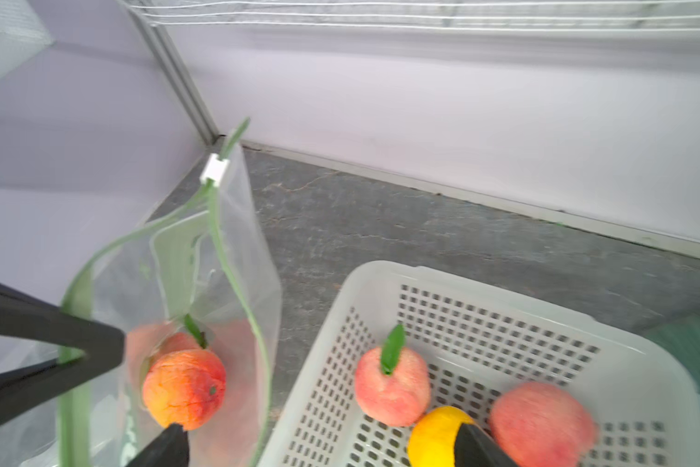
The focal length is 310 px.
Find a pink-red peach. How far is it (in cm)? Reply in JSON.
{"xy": [543, 427], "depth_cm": 24.7}
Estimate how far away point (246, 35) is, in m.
0.480
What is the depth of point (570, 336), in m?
0.255
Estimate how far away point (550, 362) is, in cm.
28.1
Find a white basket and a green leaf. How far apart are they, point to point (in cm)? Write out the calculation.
White basket: pixel (490, 338), depth ≈ 29.9 cm
Green leaf: pixel (392, 348), depth ≈ 30.5 cm
Gap in the image plane ≈ 9.4 cm
Depth gap = 30.5 - 29.9 = 0.6 cm
Distance = √(gap in the image plane² + depth gap²) = √(9.4² + 0.6²) = 9.4 cm
